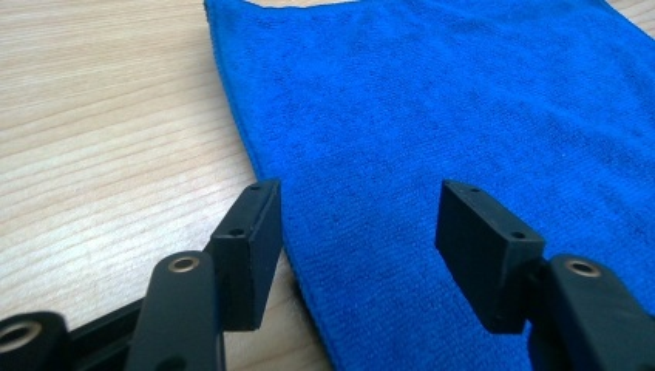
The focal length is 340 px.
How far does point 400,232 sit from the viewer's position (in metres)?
0.154

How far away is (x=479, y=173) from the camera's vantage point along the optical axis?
0.581ft

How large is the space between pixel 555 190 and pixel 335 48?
0.147 meters

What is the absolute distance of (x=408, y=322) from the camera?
0.136 m

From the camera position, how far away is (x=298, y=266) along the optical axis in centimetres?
14.4

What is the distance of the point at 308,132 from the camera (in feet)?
0.586

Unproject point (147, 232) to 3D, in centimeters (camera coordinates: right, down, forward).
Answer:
(-8.0, 2.1, 14.8)

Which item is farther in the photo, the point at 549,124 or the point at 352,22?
the point at 352,22

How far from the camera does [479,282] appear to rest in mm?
81

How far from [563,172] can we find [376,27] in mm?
142

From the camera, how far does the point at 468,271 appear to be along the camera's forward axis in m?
0.086

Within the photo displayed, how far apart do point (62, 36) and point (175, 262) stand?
0.217 meters

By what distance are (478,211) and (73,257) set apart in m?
0.156

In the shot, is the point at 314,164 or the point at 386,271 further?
the point at 314,164

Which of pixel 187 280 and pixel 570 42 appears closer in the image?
pixel 187 280

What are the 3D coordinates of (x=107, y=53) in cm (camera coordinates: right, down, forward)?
(-13.3, -8.0, 20.1)

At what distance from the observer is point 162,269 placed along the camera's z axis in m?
0.066

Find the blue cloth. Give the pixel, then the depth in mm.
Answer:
(433, 139), 184 mm
